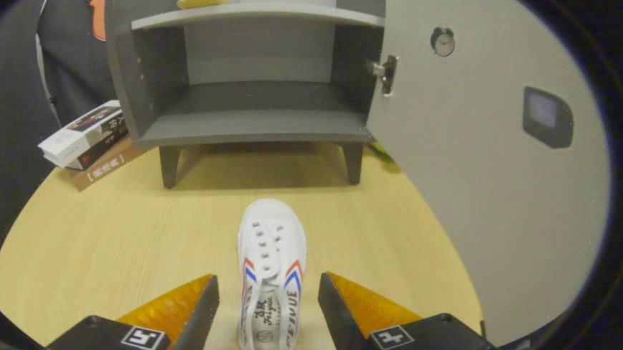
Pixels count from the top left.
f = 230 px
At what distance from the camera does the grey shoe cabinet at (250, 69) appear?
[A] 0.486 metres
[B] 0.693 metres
[A] 0.486 metres
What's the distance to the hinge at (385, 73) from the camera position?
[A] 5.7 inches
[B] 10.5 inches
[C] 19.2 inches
[B] 10.5 inches
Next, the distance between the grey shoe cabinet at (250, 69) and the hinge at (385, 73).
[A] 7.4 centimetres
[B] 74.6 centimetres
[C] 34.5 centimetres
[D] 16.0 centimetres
[C] 34.5 centimetres
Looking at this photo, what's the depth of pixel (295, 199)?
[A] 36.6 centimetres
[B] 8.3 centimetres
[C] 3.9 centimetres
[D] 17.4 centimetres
[A] 36.6 centimetres
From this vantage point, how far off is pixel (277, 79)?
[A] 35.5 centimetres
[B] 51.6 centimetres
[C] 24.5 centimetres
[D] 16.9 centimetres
[B] 51.6 centimetres
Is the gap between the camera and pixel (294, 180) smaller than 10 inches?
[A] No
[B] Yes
[A] No
